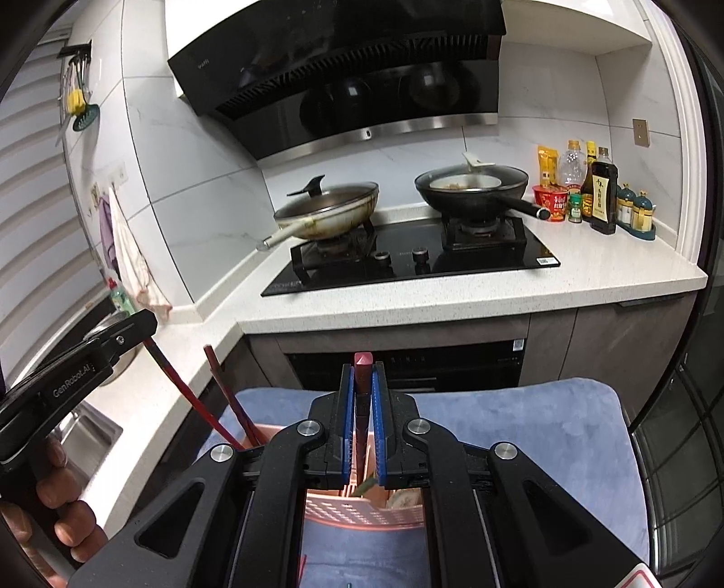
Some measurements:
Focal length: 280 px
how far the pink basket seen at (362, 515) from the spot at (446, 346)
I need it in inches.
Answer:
Around 17.3 inches.
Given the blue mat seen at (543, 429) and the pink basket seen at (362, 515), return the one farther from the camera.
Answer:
The blue mat is further away.
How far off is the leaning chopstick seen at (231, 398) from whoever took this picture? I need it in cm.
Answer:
I'd estimate 24.1 centimeters.
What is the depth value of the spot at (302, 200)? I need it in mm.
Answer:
780 millimeters.
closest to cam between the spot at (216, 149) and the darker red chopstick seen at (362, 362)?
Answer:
The darker red chopstick seen at (362, 362) is in front.
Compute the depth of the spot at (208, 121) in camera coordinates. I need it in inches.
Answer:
The camera is 27.0 inches from the spot at (208, 121).
